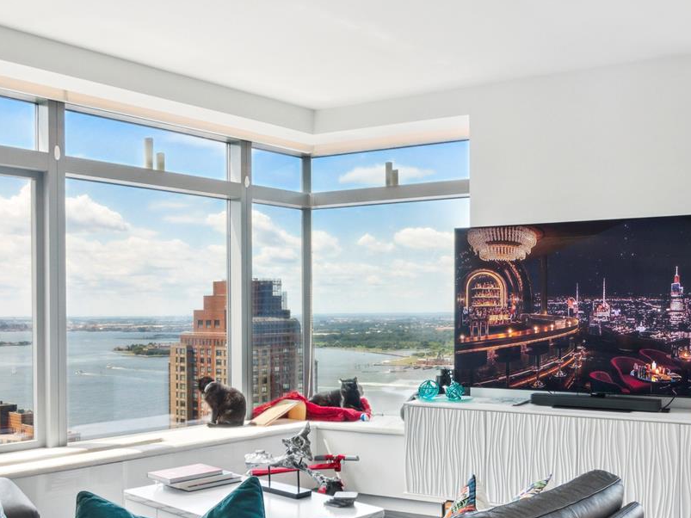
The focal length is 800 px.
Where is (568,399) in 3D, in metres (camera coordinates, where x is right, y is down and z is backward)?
(1.31, 0.82, -4.52)

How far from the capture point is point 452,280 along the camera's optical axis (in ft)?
17.8

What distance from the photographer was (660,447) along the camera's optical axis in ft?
13.1

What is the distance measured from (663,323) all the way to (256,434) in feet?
8.50

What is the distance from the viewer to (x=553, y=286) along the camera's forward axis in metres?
4.60

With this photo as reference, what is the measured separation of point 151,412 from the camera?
5.21 metres

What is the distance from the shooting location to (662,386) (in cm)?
421

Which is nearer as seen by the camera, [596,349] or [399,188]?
[596,349]

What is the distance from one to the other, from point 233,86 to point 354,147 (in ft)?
3.73

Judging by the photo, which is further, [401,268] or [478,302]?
[401,268]

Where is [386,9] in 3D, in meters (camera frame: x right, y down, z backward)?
(0.21, -1.16, -3.86)

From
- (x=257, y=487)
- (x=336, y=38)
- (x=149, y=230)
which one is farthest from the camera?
(x=149, y=230)

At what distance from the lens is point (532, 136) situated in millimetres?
4914

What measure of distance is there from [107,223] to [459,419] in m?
2.47

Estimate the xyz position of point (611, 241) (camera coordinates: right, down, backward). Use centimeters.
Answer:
(151, -9, -444)

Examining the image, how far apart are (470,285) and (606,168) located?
1060mm

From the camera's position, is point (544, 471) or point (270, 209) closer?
point (544, 471)

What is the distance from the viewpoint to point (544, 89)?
4872mm

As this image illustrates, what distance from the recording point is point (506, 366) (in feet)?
15.6

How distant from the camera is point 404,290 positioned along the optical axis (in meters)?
5.71

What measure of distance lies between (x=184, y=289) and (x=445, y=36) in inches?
95.3

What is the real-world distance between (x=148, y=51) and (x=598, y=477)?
3406 millimetres

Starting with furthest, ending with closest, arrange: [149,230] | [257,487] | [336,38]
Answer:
1. [149,230]
2. [336,38]
3. [257,487]
